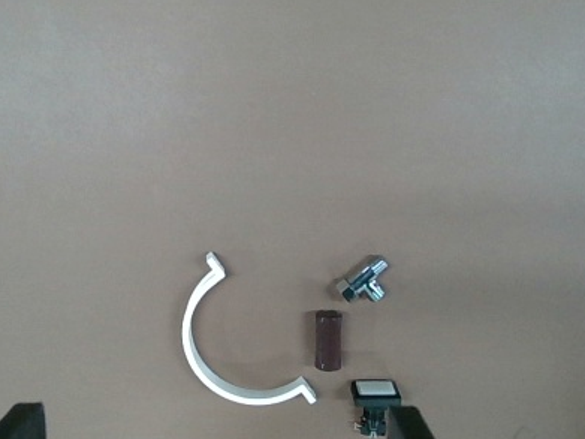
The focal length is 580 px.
How far from the camera would you say the spot at pixel (358, 240) is?
Options: 64.2 cm | 40.1 cm
Answer:
64.2 cm
How far away from the viewer does the spot at pixel (497, 250) sit?
Options: 65.4 cm | 117.4 cm
Answer:
65.4 cm
how far is the spot at pixel (497, 250) from the spot at pixel (519, 298) in real life
Options: 6.1 cm | 24.4 cm | 3.1 cm | 12.2 cm
Answer:
6.1 cm
